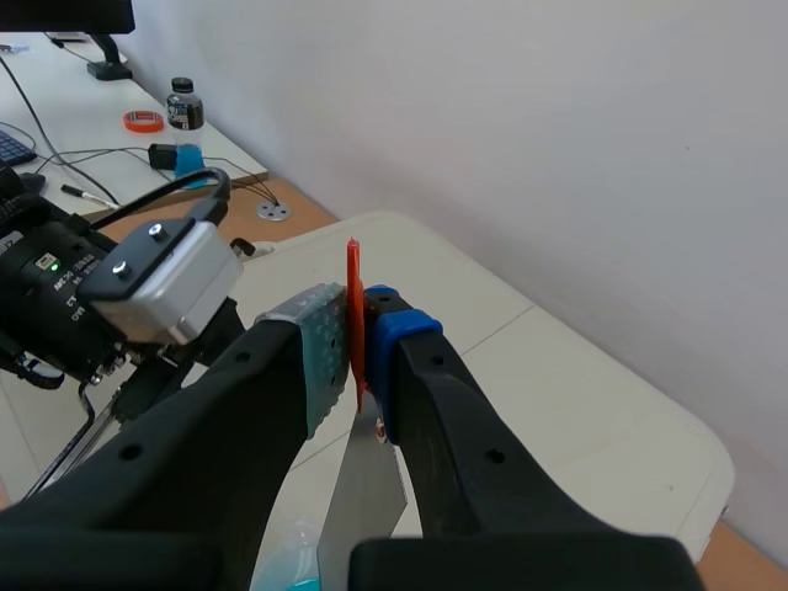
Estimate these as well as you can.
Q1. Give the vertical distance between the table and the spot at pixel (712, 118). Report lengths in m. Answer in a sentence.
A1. Its height is 0.256 m.

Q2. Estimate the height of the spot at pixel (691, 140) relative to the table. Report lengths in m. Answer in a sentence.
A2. It's 0.226 m up.

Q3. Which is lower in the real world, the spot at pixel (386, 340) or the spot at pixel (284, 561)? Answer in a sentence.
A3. It's the spot at pixel (284, 561).

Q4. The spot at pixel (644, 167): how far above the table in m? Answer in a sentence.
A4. It's 0.176 m up.

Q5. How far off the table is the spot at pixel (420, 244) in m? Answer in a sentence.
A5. Its height is 0.000 m.

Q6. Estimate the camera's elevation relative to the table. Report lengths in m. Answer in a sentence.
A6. It's 0.391 m up.

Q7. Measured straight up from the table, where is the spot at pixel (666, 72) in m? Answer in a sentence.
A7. Its height is 0.282 m.

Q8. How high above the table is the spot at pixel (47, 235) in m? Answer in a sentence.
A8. Its height is 0.238 m.

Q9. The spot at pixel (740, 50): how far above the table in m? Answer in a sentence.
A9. It's 0.323 m up.

